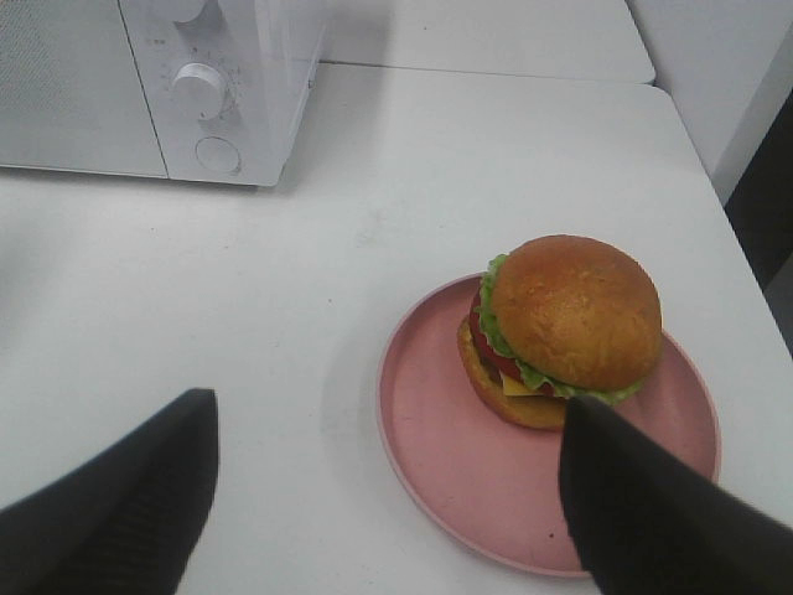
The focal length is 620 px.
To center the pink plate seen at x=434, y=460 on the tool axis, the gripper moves 2.7 cm to the right and 16.2 cm down.
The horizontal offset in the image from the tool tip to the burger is 9.5 cm to the right.
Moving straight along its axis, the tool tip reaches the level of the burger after 20.0 cm.
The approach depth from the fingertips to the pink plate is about 20.3 cm.
